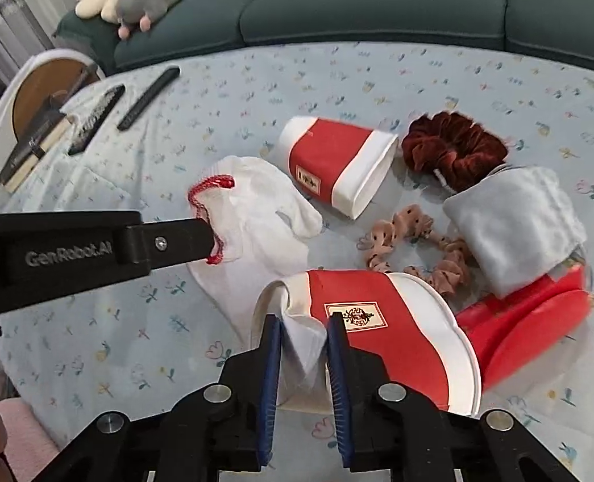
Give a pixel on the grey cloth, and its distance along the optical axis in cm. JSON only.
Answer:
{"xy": [516, 227], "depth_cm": 19.3}

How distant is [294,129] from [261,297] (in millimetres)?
186

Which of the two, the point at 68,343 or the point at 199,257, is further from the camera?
the point at 68,343

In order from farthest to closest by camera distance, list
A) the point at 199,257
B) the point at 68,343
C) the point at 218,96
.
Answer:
the point at 218,96 → the point at 68,343 → the point at 199,257

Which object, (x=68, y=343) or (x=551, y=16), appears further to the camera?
(x=551, y=16)

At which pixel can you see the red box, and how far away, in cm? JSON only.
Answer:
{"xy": [524, 313], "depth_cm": 15.7}

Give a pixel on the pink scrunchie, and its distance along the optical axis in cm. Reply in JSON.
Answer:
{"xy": [416, 250], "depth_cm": 24.1}

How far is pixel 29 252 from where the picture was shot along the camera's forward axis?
0.058 m

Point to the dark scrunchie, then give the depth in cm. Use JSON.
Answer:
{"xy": [453, 148], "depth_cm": 25.5}

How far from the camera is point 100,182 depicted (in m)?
0.433

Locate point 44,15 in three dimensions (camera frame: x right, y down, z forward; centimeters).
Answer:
(-125.8, -111.3, 112.9)

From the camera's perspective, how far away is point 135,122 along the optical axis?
19.58 inches

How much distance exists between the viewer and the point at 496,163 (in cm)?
23.5

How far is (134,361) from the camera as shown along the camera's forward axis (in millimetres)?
259

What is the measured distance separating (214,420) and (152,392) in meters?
0.208

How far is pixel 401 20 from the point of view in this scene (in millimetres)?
656

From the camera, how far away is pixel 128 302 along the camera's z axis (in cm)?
29.6

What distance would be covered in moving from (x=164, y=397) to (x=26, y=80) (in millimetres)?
1384

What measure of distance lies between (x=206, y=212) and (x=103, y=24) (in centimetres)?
150.6

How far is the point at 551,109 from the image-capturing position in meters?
0.269

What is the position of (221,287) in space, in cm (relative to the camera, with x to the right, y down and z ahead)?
(-3.4, 2.1, 15.5)
